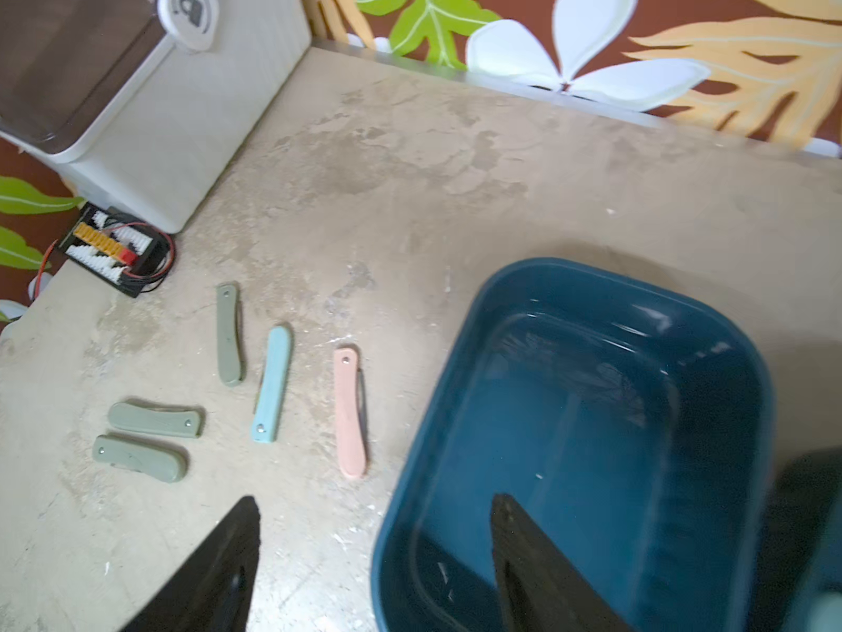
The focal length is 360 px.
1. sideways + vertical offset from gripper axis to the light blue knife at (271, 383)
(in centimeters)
left: 9.1 cm / down: 10.4 cm
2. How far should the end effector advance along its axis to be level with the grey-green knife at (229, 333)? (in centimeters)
about 23.5 cm
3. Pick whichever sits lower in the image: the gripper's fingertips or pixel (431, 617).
pixel (431, 617)
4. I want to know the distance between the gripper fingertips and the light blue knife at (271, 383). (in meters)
about 0.239 m
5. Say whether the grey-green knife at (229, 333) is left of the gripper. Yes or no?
yes
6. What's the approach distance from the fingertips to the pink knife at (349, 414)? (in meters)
about 0.164 m
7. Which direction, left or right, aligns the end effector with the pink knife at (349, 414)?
left
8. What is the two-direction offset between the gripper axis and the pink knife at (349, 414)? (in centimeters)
left: 2.0 cm / down: 11.0 cm
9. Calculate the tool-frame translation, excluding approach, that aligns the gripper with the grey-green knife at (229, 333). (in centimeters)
left: 13.9 cm / down: 7.9 cm
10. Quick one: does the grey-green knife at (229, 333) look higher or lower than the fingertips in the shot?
higher
